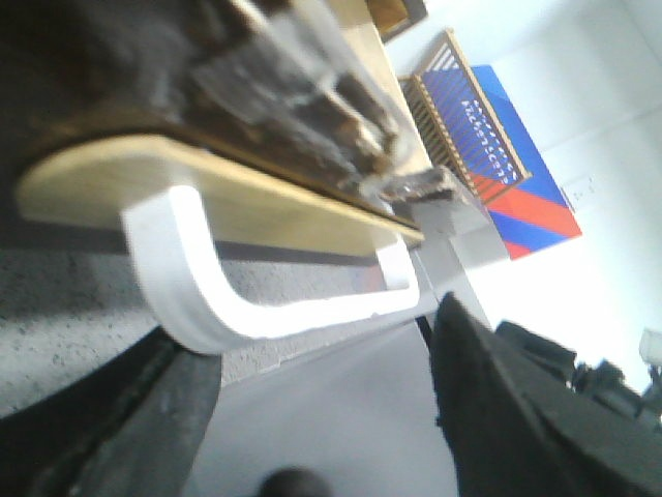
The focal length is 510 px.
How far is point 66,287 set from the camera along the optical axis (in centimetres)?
24.8

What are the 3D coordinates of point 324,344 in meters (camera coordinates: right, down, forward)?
(-0.007, 0.108, 0.462)

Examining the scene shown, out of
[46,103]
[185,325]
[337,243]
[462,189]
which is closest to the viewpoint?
[46,103]

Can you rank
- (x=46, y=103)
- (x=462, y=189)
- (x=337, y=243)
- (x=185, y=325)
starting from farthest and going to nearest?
(x=462, y=189)
(x=337, y=243)
(x=185, y=325)
(x=46, y=103)

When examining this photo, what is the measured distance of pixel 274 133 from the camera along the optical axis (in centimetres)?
9.0

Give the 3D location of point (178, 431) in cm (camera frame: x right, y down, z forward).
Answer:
(-2.9, 3.9, 9.6)

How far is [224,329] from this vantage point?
0.291 feet

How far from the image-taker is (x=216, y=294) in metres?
0.088

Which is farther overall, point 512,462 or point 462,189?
point 462,189

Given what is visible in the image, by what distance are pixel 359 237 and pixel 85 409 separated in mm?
125

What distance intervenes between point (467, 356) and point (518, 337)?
0.435m

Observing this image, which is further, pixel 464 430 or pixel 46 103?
pixel 464 430

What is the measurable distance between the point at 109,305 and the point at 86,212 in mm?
197

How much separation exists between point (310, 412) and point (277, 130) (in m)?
0.343

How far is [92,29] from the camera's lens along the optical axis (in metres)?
0.055

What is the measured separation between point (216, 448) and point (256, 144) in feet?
0.813

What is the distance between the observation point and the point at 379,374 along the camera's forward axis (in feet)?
1.793

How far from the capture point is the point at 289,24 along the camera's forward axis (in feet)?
0.218

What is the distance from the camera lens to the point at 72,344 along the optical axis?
23.7cm

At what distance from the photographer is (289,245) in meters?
0.161

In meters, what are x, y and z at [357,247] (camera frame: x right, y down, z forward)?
(0.010, 0.009, 0.205)

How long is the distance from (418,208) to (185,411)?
0.404 feet
